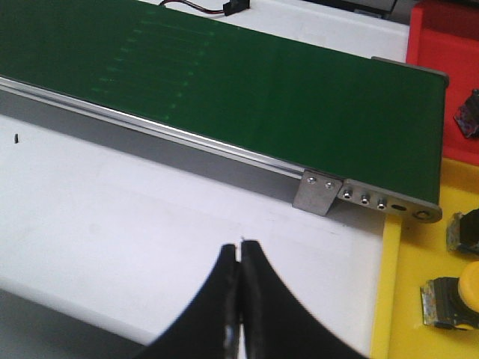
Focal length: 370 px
fingertip move to the yellow button at x=469, y=277 (meters; use signs: + is left and up and forward): (-0.16, -0.09, +0.12)
fingertip approach offset of the yellow tray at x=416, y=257 (meters): 0.20
lateral move to align with the yellow tray (meters; use signs: + is left): -0.16
